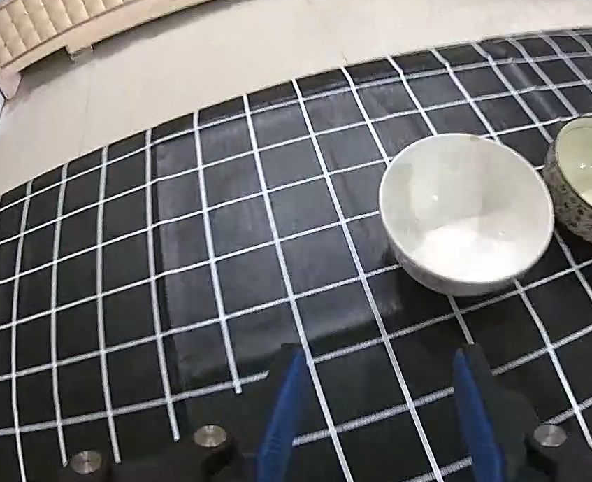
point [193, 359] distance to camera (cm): 27.9
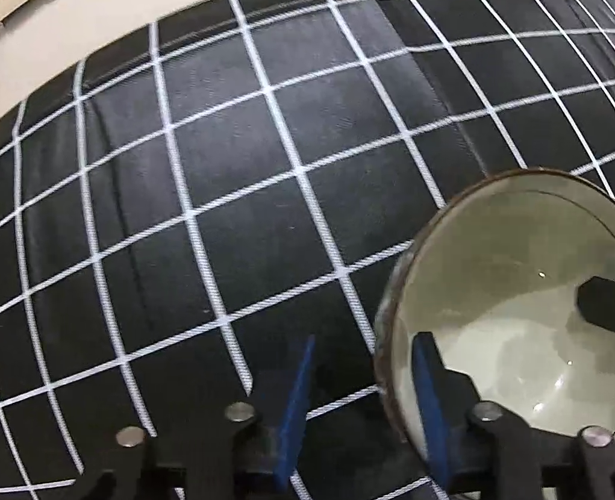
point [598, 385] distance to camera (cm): 9.8
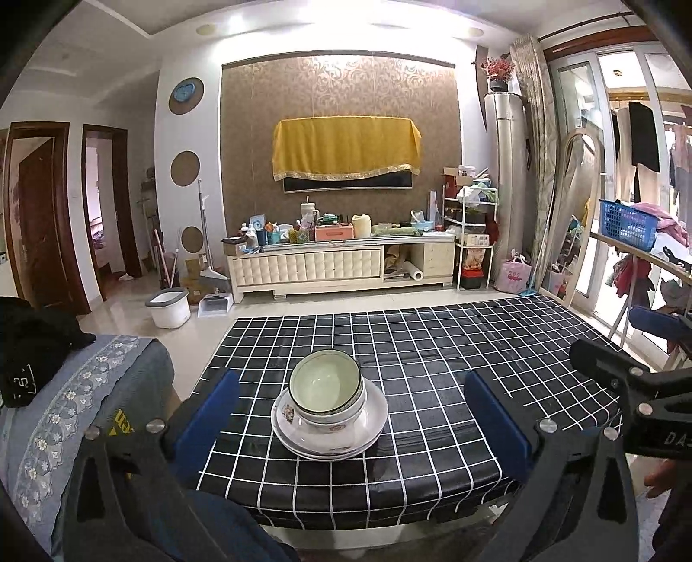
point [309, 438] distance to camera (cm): 34.1
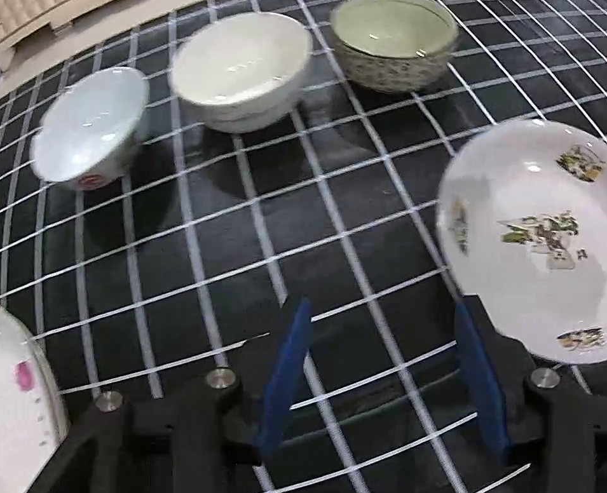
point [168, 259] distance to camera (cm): 26.5
